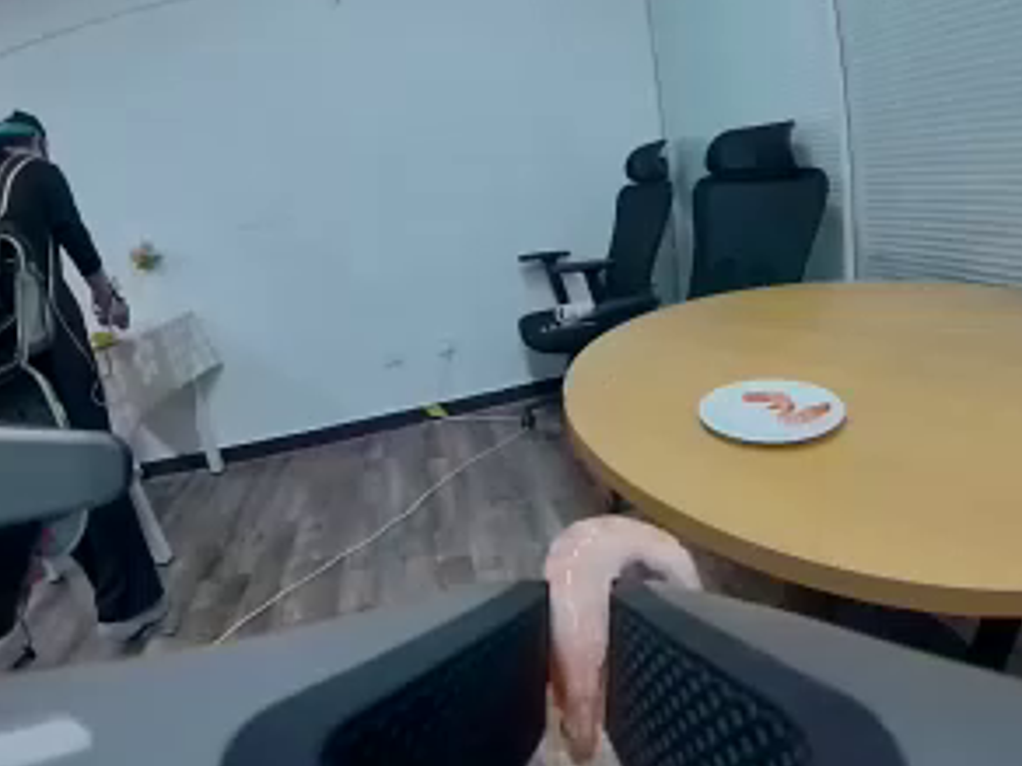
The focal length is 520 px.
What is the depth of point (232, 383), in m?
2.083
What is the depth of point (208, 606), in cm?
121.6
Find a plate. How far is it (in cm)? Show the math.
Location: (771, 414)
Endpoints: (698, 412), (845, 412)
Apparent size = 845 - 698 = 147 px
Real size ≈ 15.2 cm
Distance from the camera = focal length × real size / apparent size = 520 × 15.2 / 147 = 53.8 cm
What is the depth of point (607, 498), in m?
1.631
